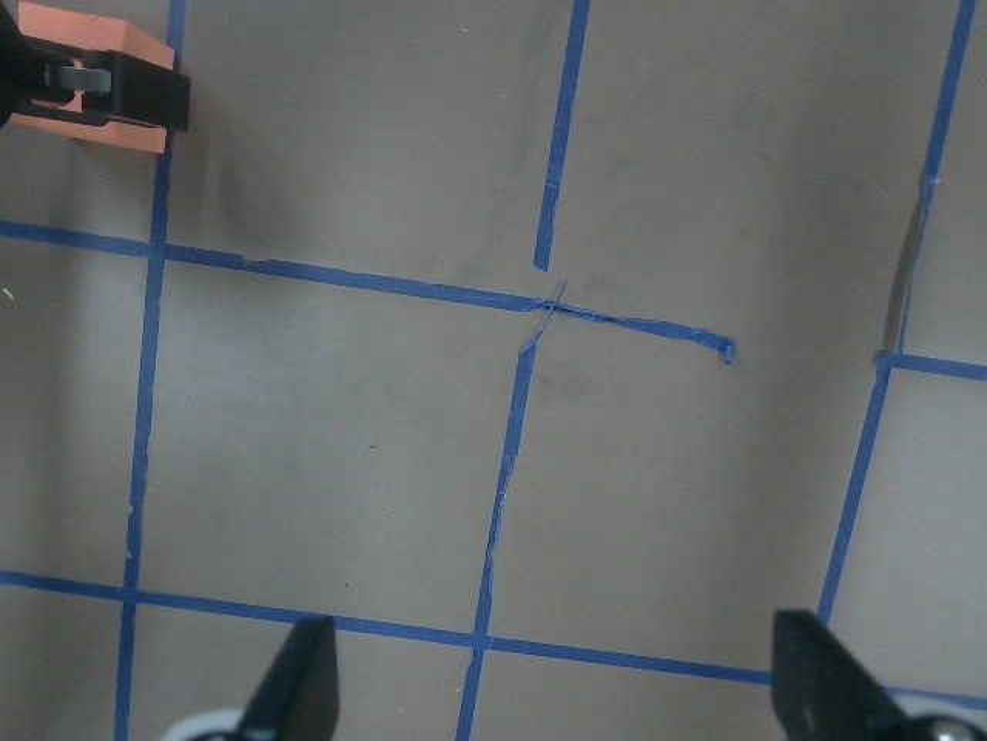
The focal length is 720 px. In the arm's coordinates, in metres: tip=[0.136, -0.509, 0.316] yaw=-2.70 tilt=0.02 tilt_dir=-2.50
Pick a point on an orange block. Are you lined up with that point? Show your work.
Orange block: pixel (64, 27)
Spot straight below the gripper: (507, 412)
Error right in the picture ≈ -0.231 m
Error up in the picture ≈ 0.223 m
Picture right, in the arm's axes = (cos(yaw), sin(yaw)) = (cos(-2.70), sin(-2.70)) = (-0.904, -0.427)
Picture up, in the arm's axes = (-sin(yaw), cos(yaw)) = (0.427, -0.904)
Move = error right × picture right + error up × picture up = -0.231 × (-0.904, -0.427) + 0.223 × (0.427, -0.904) = (0.304, -0.103) m
Target = tip + move = (0.136, -0.509) + (0.304, -0.103) = (0.440, -0.612) m
Length of the move = √(0.304² + (-0.103)²) = 0.321 m
Lined up (within 0.02 m)? 0.321 ≥ 0.02, so no
